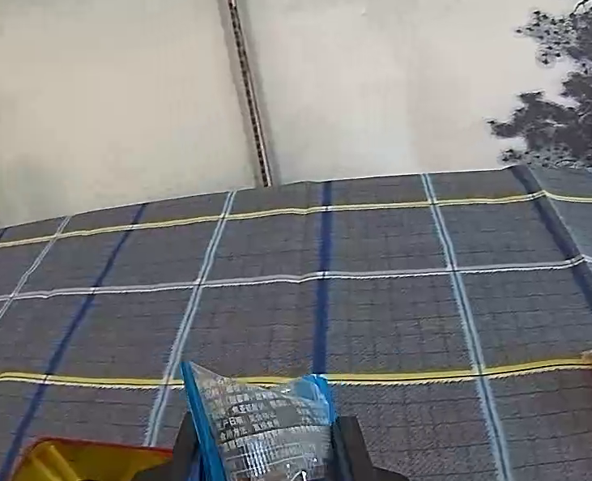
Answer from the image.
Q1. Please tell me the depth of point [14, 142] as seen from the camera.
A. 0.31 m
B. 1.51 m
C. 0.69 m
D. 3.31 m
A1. C.

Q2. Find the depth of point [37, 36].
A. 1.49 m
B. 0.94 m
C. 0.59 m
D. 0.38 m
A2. C.

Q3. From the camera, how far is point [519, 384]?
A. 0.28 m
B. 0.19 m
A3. A.

